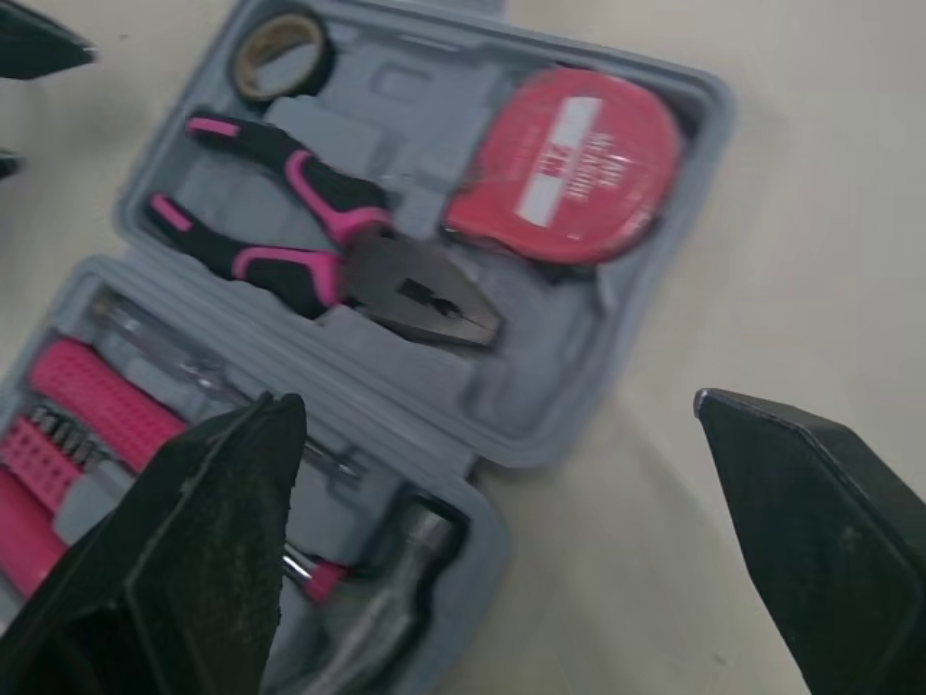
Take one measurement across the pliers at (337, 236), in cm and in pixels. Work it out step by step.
True span ≈ 5.1 cm
Opposite edges: (300, 314), (365, 181)
Apparent span = sqrt((365 - 300)^2 + (314 - 181)^2) = 148 px
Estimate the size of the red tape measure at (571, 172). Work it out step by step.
True span ≈ 6.2 cm
Opposite edges: (529, 256), (618, 79)
Apparent span = sqrt((618 - 529)^2 + (256 - 79)^2) = 198 px
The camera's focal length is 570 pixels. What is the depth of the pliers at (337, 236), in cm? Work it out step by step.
Distance = focal length * true span / apparent span = 570 * 5.1 / 148 = 19.6 cm
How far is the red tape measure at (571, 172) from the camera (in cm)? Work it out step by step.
Distance = focal length * true span / apparent span = 570 * 6.2 / 198 = 17.8 cm
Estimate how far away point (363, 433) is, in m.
0.167
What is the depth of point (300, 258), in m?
0.191
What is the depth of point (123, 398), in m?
0.197
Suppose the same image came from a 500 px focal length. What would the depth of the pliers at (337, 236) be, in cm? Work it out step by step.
Distance = focal length * true span / apparent span = 500 * 5.1 / 148 = 17.2 cm
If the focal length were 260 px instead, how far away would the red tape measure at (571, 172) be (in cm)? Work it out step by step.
Distance = focal length * true span / apparent span = 260 * 6.2 / 198 = 8.1 cm
